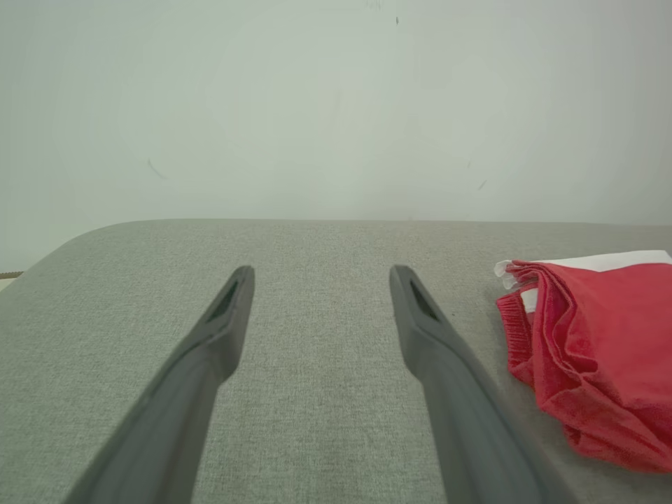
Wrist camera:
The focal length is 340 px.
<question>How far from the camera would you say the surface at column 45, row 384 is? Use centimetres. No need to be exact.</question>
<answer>I'd estimate 21 centimetres.</answer>
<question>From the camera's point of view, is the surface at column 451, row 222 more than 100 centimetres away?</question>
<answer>No.</answer>
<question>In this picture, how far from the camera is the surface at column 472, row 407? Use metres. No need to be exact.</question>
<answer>0.07 metres from the camera.</answer>
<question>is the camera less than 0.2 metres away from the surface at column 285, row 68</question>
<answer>No.</answer>
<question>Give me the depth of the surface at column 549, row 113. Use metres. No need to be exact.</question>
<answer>0.54 metres or so.</answer>
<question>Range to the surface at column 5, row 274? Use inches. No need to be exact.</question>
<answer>It's about 25 inches away.</answer>
